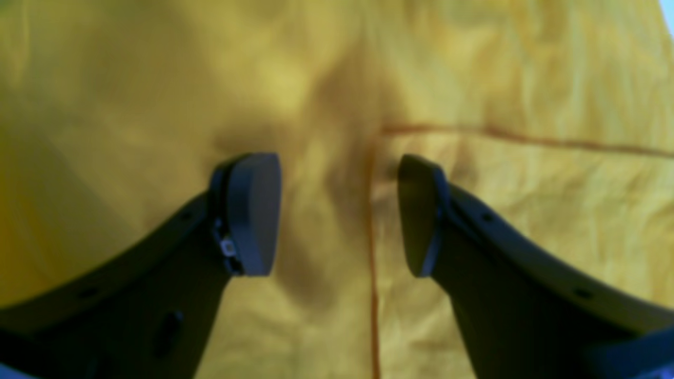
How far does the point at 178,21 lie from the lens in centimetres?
15.7

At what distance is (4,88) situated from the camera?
0.493ft

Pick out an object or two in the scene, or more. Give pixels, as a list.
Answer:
- T-shirt (527, 210)
